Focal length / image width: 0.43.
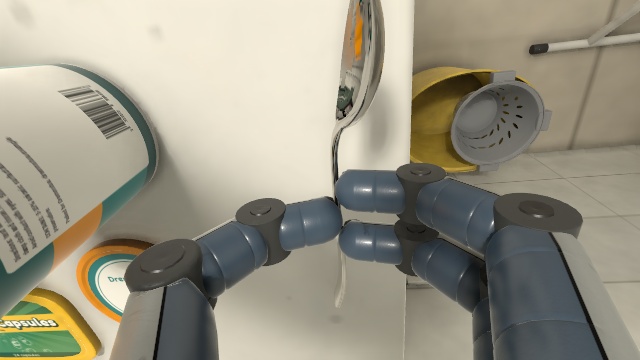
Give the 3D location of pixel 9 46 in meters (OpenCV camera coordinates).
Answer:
(-0.183, -0.079, 0.169)

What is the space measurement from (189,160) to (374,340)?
0.769 feet

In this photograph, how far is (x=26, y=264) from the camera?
0.110 metres

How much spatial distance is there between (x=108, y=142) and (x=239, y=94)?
0.074m

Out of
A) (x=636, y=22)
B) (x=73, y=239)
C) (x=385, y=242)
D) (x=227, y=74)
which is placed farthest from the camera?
(x=636, y=22)

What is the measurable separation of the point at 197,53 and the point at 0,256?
0.125 m

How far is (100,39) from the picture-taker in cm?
16.4

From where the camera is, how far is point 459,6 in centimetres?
85.6

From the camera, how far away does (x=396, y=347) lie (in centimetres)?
27.9

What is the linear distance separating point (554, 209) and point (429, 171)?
1.34 inches

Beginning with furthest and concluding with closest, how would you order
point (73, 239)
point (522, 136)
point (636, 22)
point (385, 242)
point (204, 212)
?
point (636, 22) → point (522, 136) → point (204, 212) → point (73, 239) → point (385, 242)

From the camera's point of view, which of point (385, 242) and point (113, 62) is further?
point (113, 62)

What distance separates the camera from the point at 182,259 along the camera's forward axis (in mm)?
81

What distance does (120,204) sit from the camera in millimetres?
168

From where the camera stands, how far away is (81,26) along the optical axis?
161 mm

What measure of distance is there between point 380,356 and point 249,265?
0.259 metres

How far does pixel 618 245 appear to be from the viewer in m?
0.621

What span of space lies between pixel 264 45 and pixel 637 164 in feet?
4.149

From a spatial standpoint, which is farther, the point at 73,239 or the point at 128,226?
the point at 128,226

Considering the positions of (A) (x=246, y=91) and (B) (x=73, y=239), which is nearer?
(B) (x=73, y=239)

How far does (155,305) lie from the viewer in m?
0.066

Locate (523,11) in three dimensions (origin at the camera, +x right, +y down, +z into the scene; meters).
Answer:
(0.605, -0.501, 0.851)

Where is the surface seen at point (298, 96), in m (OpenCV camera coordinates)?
(-0.013, -0.050, 0.172)
